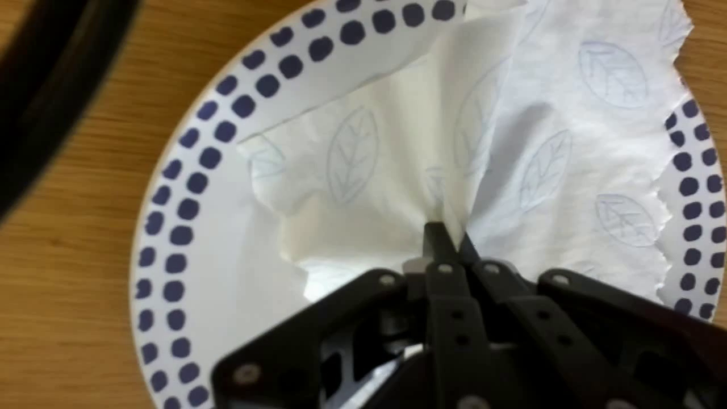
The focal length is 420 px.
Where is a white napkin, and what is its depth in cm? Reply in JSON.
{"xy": [503, 141], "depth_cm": 16.7}
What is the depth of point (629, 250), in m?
0.19
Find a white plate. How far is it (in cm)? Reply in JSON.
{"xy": [211, 273], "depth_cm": 16.8}
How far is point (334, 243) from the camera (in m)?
0.17
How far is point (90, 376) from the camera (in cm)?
17.6
